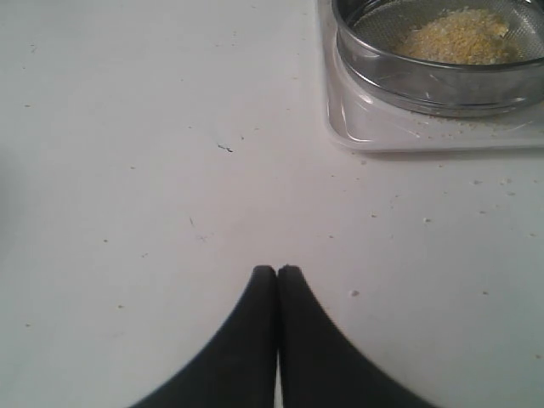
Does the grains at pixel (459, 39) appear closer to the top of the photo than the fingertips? yes
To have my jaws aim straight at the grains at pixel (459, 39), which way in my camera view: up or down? up
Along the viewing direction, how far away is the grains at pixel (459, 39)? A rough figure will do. around 13 in
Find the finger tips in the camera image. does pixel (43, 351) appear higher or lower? lower
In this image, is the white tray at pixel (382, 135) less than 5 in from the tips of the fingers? no
